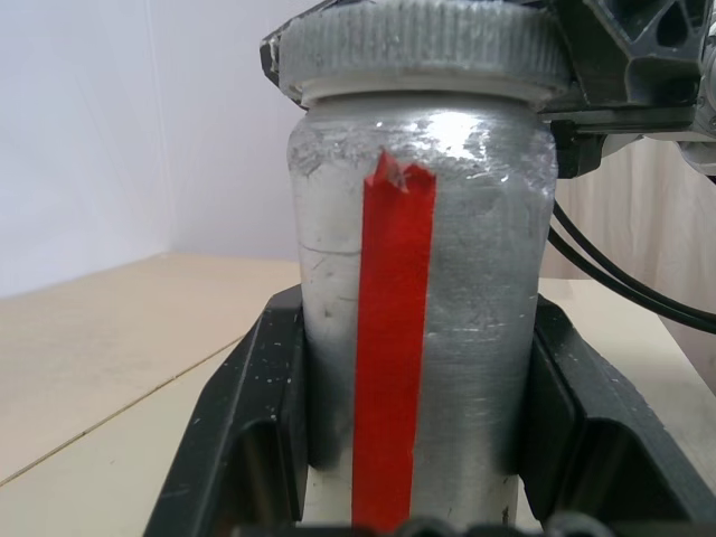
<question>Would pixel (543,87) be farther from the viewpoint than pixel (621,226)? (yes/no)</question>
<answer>no</answer>
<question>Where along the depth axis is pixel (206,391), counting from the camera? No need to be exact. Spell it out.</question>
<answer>six centimetres</answer>
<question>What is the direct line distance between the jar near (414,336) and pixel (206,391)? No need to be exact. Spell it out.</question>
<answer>three centimetres</answer>
